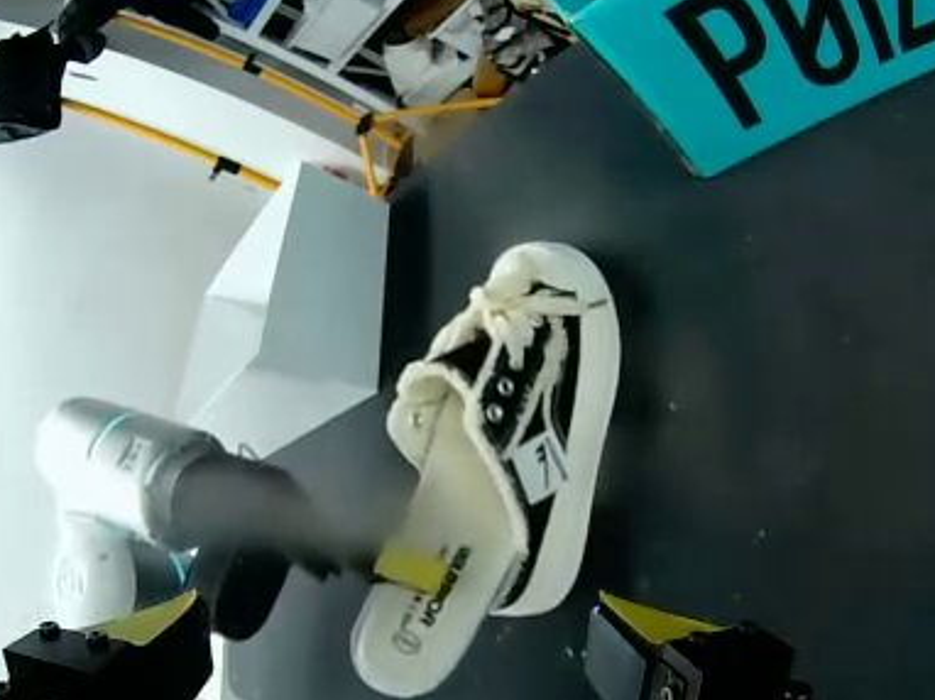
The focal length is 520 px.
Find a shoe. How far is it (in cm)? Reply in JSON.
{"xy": [500, 417], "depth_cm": 27.5}
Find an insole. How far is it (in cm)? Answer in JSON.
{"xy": [412, 637], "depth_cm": 26.7}
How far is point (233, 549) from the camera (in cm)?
30.1
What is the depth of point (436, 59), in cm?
196.3
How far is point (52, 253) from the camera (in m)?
1.443
